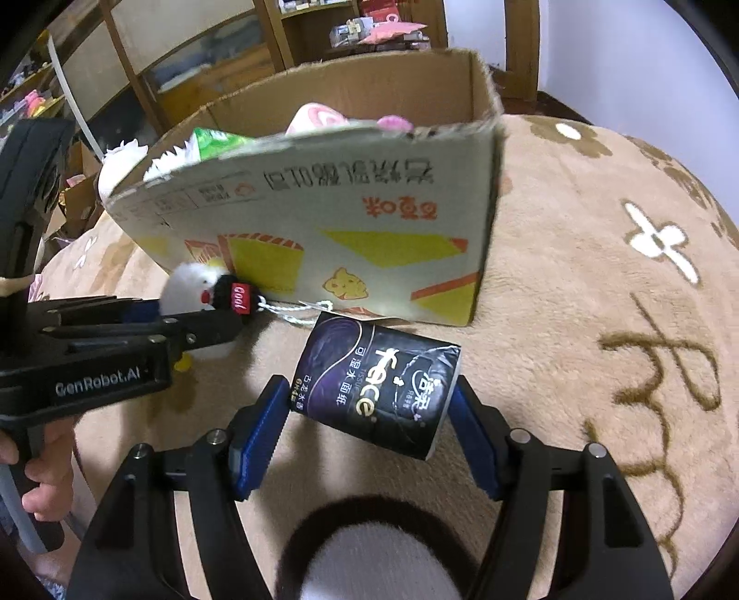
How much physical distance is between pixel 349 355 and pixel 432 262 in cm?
4.8

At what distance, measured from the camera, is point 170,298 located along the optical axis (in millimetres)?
130

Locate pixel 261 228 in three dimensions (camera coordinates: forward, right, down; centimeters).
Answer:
(11.3, -4.6, -3.3)

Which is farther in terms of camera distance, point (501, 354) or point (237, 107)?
point (237, 107)

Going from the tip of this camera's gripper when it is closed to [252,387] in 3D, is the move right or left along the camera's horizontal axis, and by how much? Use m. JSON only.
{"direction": "left", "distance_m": 0.069}

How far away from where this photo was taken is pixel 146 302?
0.14 meters

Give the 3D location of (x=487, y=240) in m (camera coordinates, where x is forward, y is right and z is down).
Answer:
(0.090, 0.041, -0.023)

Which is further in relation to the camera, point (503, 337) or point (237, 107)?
point (237, 107)

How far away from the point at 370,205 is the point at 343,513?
0.13 meters

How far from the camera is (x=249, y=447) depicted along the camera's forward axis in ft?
0.23

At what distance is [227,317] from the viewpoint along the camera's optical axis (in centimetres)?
13.5

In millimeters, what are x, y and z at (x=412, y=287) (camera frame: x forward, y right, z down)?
(126, 20, -8)

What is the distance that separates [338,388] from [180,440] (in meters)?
0.13

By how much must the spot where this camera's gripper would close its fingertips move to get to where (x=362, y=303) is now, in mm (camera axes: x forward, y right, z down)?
(22, -4, -38)

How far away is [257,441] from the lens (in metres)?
0.07

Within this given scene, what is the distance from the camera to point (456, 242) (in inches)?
3.72

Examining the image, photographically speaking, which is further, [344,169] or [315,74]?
[315,74]

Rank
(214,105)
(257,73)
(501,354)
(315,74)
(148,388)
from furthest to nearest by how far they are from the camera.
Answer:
(257,73)
(214,105)
(315,74)
(501,354)
(148,388)

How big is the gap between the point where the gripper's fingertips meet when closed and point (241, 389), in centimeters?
8.2

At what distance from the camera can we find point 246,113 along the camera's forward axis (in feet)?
0.64

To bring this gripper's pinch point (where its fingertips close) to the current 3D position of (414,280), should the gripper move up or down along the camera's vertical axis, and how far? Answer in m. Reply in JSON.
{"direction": "up", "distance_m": 0.047}

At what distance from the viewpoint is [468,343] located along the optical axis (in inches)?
5.55

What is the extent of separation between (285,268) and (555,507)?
181mm

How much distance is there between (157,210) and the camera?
11.5cm

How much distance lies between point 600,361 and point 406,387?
11.4 cm

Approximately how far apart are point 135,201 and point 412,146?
0.488ft

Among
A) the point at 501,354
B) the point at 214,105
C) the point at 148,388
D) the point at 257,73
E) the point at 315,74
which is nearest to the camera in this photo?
the point at 148,388
